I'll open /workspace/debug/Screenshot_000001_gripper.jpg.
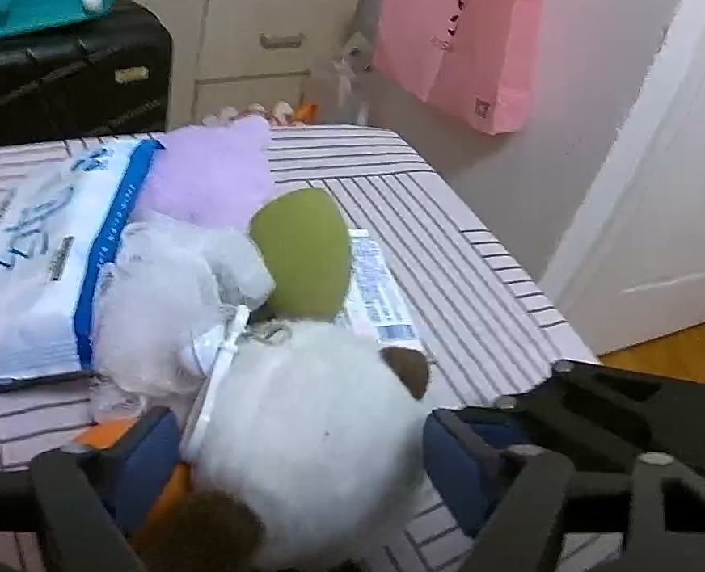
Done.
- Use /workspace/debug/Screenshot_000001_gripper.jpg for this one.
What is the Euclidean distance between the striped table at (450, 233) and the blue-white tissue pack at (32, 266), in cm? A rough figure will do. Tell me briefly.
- Close to 22 cm.
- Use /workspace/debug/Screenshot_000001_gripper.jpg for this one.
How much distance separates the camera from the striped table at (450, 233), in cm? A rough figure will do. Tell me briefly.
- About 33 cm from the camera.
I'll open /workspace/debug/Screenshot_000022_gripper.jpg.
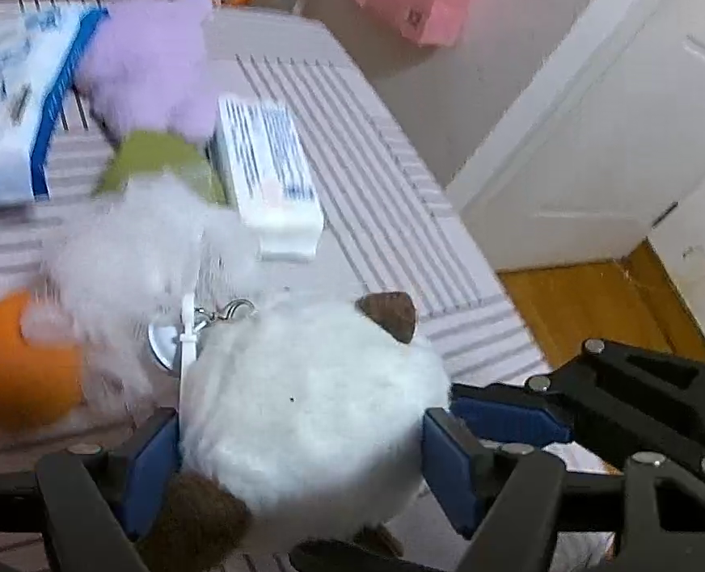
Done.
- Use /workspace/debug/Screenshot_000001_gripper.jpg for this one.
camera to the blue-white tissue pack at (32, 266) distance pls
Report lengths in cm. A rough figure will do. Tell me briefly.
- Approximately 19 cm.
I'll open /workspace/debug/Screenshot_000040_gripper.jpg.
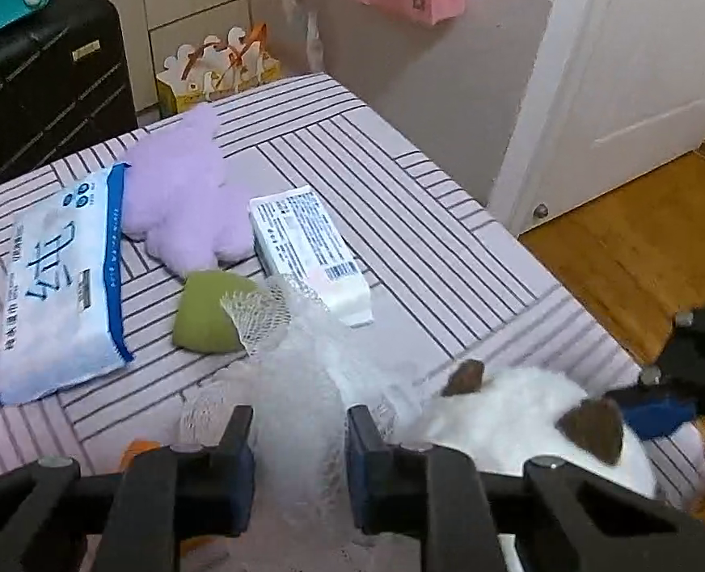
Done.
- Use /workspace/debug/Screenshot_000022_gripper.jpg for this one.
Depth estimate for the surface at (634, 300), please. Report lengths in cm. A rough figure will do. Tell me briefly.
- Depth: 162 cm.
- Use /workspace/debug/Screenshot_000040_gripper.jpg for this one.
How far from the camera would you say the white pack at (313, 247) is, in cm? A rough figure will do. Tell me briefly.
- 31 cm.
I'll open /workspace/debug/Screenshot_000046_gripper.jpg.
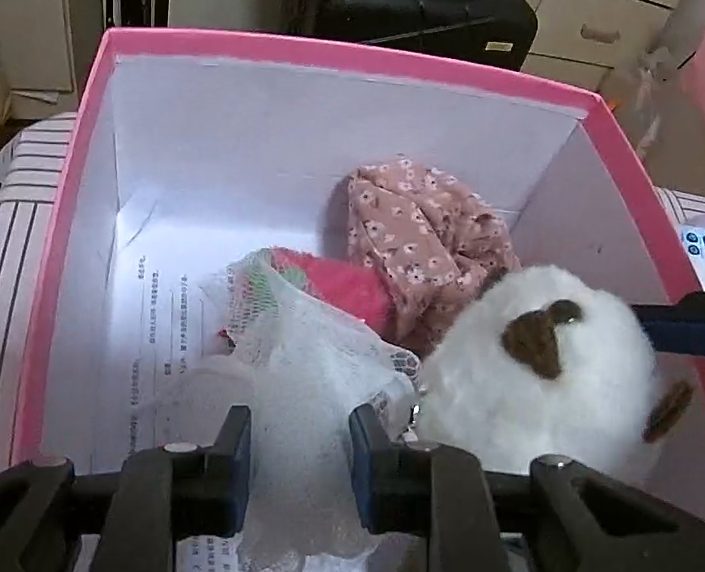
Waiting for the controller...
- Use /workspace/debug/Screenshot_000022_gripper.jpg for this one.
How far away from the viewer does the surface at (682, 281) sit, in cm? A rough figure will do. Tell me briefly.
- Looks like 157 cm.
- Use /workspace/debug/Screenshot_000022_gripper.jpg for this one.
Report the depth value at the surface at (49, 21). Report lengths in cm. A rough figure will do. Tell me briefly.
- It's 23 cm away.
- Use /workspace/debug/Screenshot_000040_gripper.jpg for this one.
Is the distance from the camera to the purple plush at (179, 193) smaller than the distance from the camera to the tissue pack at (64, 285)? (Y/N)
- N
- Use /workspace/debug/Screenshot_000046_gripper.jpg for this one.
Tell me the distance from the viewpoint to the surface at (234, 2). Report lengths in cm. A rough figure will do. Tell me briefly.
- Estimated at 88 cm.
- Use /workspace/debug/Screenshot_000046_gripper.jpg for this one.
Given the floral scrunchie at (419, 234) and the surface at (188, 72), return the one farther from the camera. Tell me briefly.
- It's the floral scrunchie at (419, 234).
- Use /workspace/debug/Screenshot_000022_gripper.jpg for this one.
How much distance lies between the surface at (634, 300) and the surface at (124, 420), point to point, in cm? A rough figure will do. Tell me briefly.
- About 169 cm.
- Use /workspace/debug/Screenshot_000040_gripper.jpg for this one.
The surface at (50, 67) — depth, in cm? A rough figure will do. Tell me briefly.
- About 72 cm from the camera.
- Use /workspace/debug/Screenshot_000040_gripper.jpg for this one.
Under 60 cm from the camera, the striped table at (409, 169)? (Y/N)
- Y
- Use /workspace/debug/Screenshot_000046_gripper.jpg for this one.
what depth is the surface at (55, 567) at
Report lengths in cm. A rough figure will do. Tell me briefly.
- Around 7 cm.
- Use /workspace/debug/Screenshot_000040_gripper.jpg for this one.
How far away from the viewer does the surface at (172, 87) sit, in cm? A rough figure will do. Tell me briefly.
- About 111 cm.
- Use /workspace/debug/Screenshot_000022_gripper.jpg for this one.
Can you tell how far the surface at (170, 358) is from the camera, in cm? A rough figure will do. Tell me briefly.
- Roughly 15 cm.
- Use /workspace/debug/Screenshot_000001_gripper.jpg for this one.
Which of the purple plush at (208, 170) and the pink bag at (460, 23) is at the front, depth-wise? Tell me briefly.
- The purple plush is nearer.
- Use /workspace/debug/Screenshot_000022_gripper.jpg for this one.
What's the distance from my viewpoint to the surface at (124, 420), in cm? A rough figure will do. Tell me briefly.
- It's about 19 cm away.
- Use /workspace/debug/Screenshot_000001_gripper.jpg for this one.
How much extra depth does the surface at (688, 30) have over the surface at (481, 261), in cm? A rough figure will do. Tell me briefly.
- Just about 33 cm.
